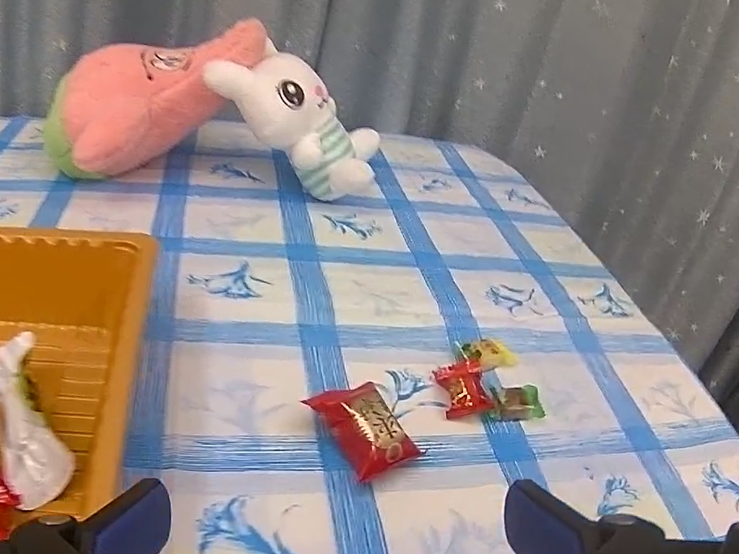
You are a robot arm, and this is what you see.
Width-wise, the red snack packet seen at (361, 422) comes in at 4 cm.
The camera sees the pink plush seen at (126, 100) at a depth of 51 cm.
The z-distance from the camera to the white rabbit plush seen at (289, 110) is 53 cm.
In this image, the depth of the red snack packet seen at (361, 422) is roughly 35 cm.
